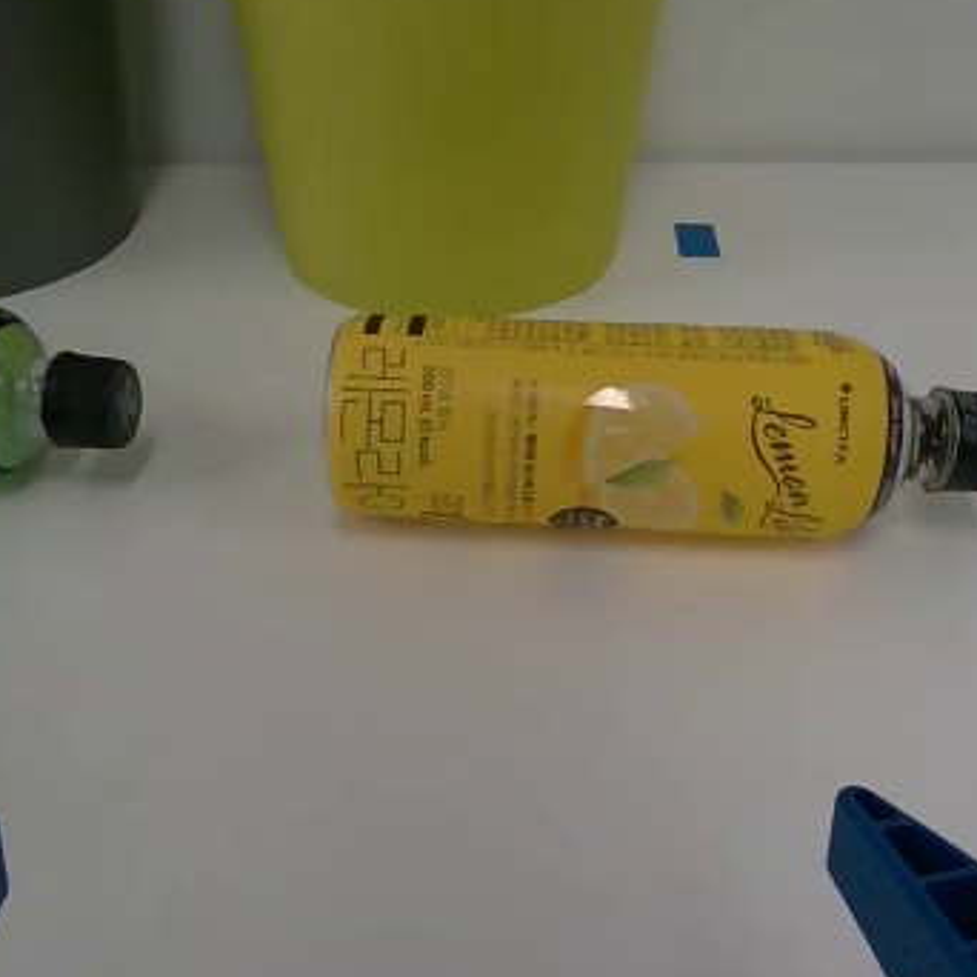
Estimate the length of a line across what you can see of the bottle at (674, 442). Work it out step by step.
Actual span ≈ 6.1 cm
Edge pixels: (670, 530), (680, 328)
Span in the image = √((680 − 670)² + (530 − 328)²) = 202 px
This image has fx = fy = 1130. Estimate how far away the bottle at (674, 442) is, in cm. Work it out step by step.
Depth = focal length × actual span / span in the image = 1130 × 6.1 / 202 = 34.1 cm
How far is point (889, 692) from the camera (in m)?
0.30
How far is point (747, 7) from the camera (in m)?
0.56
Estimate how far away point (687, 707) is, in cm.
30.1
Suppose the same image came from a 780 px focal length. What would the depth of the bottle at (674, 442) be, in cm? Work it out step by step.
Depth = focal length × actual span / span in the image = 780 × 6.1 / 202 = 23.6 cm
